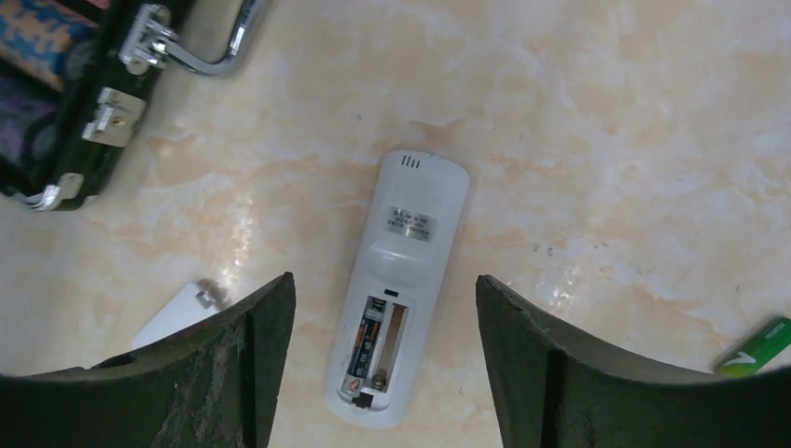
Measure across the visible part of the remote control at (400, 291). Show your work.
Actual size ≈ 4.4 cm
Opposite edges: (351, 278), (435, 301)
Apparent size = √((435 - 351)² + (301 - 278)²) = 87 px
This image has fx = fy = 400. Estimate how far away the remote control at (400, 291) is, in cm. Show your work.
Depth = focal length · actual size / apparent size = 400 · 4.4 / 87 = 20.2 cm
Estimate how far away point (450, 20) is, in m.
0.211
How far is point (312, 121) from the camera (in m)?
0.219
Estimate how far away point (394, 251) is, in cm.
19.5
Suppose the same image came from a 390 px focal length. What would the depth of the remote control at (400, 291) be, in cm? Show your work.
Depth = focal length · actual size / apparent size = 390 · 4.4 / 87 = 19.7 cm
